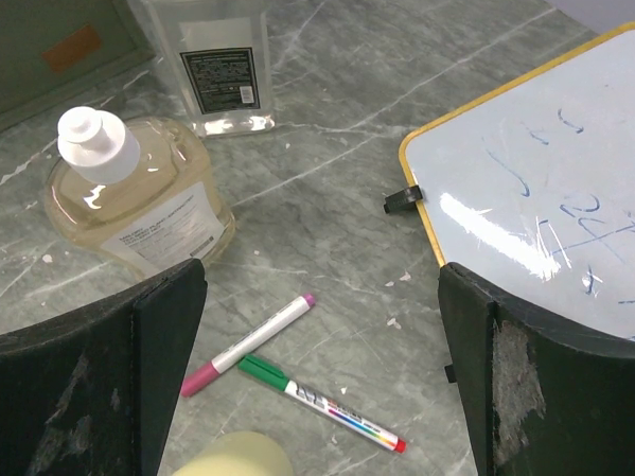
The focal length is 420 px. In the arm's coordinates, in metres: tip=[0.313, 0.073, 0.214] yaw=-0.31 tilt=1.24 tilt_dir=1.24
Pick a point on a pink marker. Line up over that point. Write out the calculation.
Pink marker: at (210, 370)
Going straight down, the gripper lands at: (313, 327)
Gap right in the image ≈ -0.078 m
Gap up in the image ≈ -0.035 m
Image right, in the arm's axes = (cos(yaw), sin(yaw)) = (cos(-0.31), sin(-0.31)) = (0.952, -0.305)
Image up, in the arm's axes = (-sin(yaw), cos(yaw)) = (0.305, 0.952)
Move = gap right × image right + gap up × image up = -0.078 × (0.952, -0.305) + (-0.035) × (0.305, 0.952) = (-0.085, -0.010) m
Target = tip + move = (0.313, 0.073) + (-0.085, -0.010) = (0.228, 0.063) m
Length of the move = √((-0.085)² + (-0.010)²) = 0.086 m
Lined up already (within 0.02 m)? 0.086 ≥ 0.02, so no
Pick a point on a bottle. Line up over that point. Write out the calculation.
Bottle: at (208, 17)
Going straight down, the gripper lands at: (313, 327)
Gap right in the image ≈ -0.076 m
Gap up in the image ≈ 0.176 m
Image right, in the arm's axes = (cos(yaw), sin(yaw)) = (cos(-0.31), sin(-0.31)) = (0.952, -0.305)
Image up, in the arm's axes = (-sin(yaw), cos(yaw)) = (0.305, 0.952)
Move = gap right × image right + gap up × image up = -0.076 × (0.952, -0.305) + 0.176 × (0.305, 0.952) = (-0.019, 0.191) m
Target = tip + move = (0.313, 0.073) + (-0.019, 0.191) = (0.294, 0.264) m
Length of the move = √((-0.019)² + 0.191²) = 0.192 m
Lined up already (within 0.02 m)? 0.192 ≥ 0.02, so no
